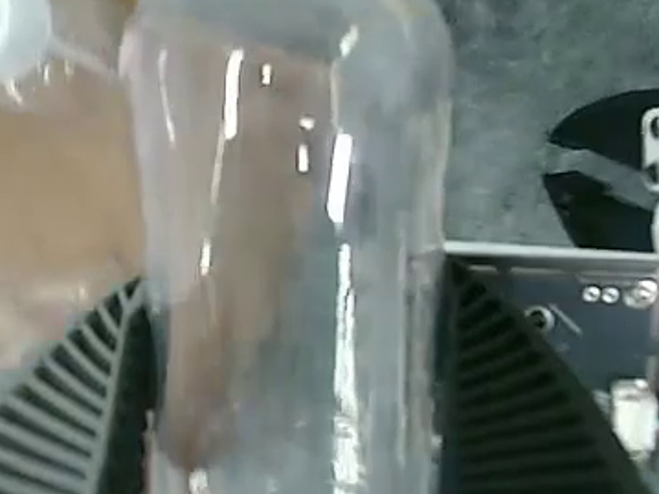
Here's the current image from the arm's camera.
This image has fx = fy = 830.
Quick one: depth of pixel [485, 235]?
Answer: about 25.6 centimetres
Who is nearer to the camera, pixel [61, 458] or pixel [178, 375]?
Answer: pixel [61, 458]
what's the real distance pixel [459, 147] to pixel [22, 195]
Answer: about 14.5 centimetres
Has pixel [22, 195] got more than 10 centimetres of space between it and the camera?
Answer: yes
